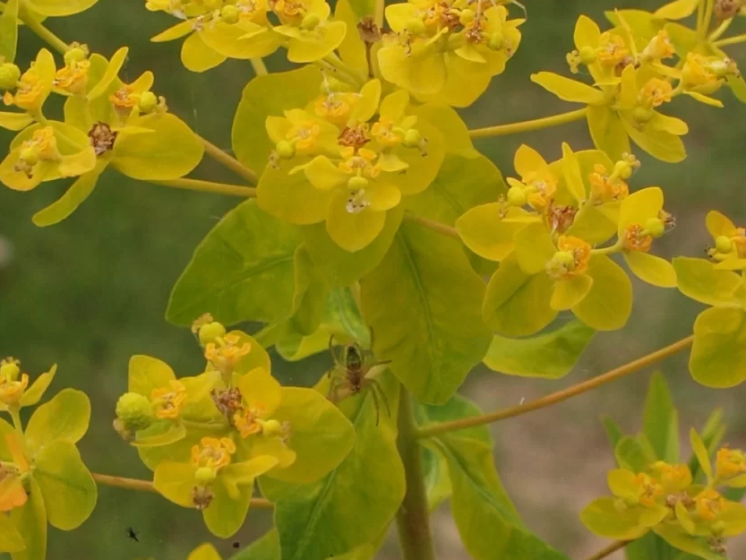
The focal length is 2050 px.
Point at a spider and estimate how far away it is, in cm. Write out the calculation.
Pixel: (356, 374)
Opposite edges: (330, 336), (388, 416)
Size in the image = √((388 − 330)² + (416 − 336)²) = 99 px
Real size ≈ 1.4 cm
Distance from the camera = focal length × real size ÷ size in the image = 2050 × 1.4 ÷ 99 = 29.0 cm
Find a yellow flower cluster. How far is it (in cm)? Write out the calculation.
Pixel: (226, 427)
Opposite edges: (116, 406), (346, 449)
Size in the image = √((346 − 116)² + (449 − 406)²) = 234 px
Real size ≈ 3.1 cm
Distance from the camera = focal length × real size ÷ size in the image = 2050 × 3.1 ÷ 234 = 27.2 cm
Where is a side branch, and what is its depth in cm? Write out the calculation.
Pixel: (559, 394)
Opposite edges: (421, 437), (694, 339)
Size in the image = √((694 − 421)² + (437 − 339)²) = 290 px
Real size ≈ 4.3 cm
Distance from the camera = focal length × real size ÷ size in the image = 2050 × 4.3 ÷ 290 = 30.4 cm
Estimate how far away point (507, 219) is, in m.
0.28
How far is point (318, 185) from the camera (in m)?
0.27
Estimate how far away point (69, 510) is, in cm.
28.5
